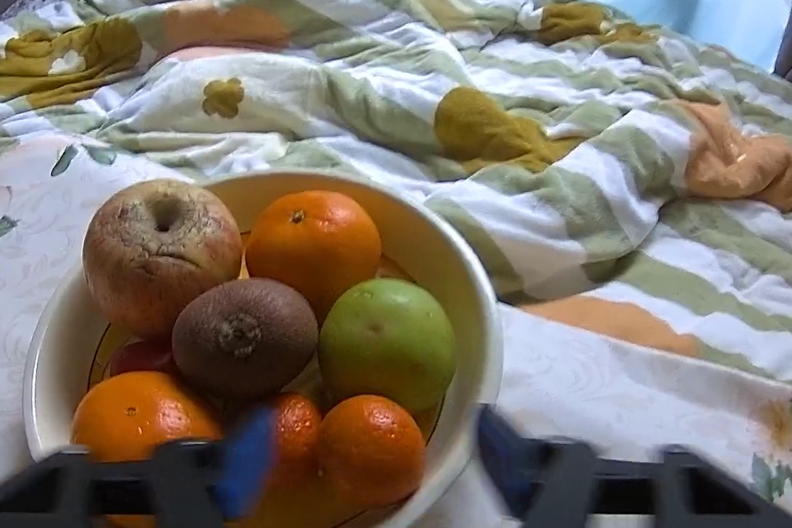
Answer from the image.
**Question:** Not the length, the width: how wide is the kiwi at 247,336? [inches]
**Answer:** 2.0 in

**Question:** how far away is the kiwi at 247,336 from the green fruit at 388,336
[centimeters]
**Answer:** 4.6 cm

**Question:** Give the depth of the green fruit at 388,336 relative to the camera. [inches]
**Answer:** 7.0 in

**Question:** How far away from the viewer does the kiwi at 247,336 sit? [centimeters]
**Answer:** 16.8 cm

